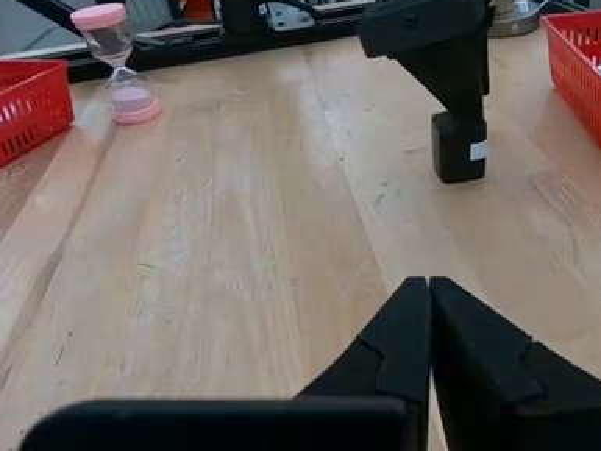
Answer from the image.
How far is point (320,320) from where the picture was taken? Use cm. 25.3 centimetres.
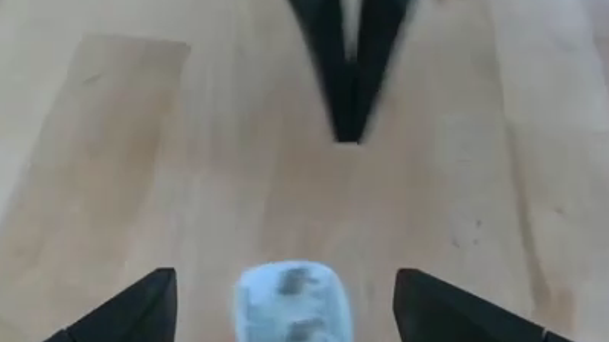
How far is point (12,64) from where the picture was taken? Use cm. 19.8 centimetres.
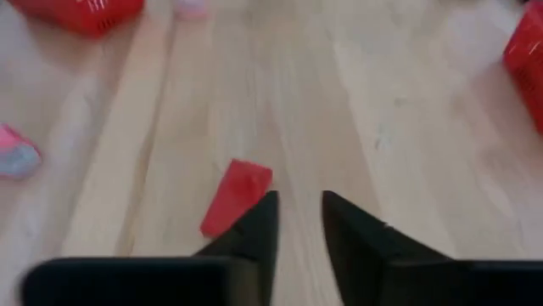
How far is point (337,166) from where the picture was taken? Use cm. 23.6 centimetres.
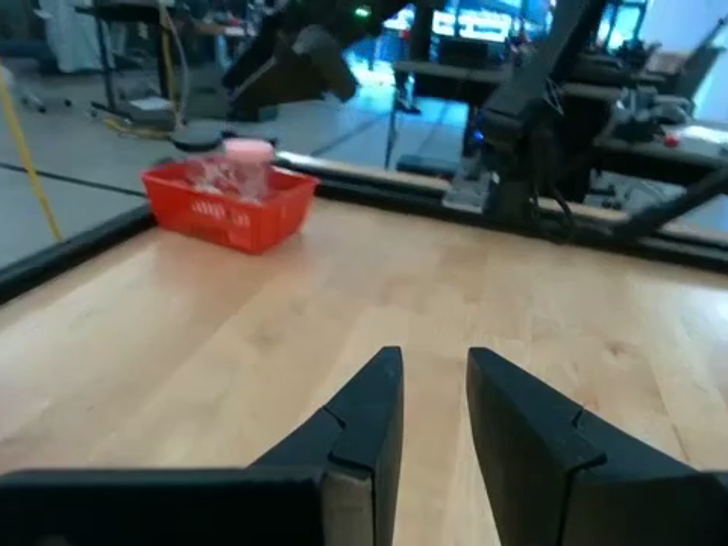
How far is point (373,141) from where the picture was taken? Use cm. 400.4 centimetres.
